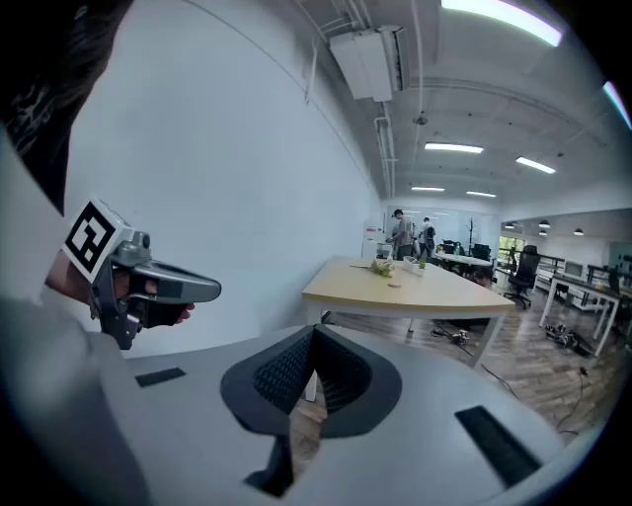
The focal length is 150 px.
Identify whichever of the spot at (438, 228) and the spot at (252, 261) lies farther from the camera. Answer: the spot at (438, 228)
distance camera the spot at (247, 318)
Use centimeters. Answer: 70.6 cm
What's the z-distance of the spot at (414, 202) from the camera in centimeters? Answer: 459.7 cm
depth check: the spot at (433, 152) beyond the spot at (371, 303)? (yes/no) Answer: yes
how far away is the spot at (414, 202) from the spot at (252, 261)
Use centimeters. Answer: 578.7 cm
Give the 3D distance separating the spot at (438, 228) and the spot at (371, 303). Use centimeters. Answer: 545.6 cm
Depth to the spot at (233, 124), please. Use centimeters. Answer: 49.9 cm
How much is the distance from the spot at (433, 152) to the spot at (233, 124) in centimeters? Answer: 486.1 cm
